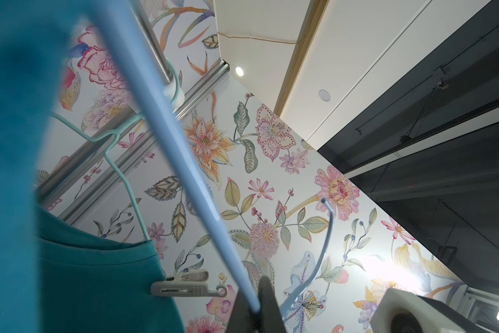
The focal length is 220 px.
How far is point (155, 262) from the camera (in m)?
0.220
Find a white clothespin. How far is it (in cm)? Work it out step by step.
Location: (184, 285)
Edge pixels: (189, 271), (189, 296)
Size in the image = 296 - 271 = 25 px
Actual size ≈ 2.6 cm
Distance from the camera = focal length · actual size / size in the image = 220 · 2.6 / 25 = 22.9 cm
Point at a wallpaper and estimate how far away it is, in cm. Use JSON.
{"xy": [270, 177], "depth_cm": 68.9}
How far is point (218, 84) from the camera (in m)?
0.742
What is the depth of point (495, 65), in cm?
189.2
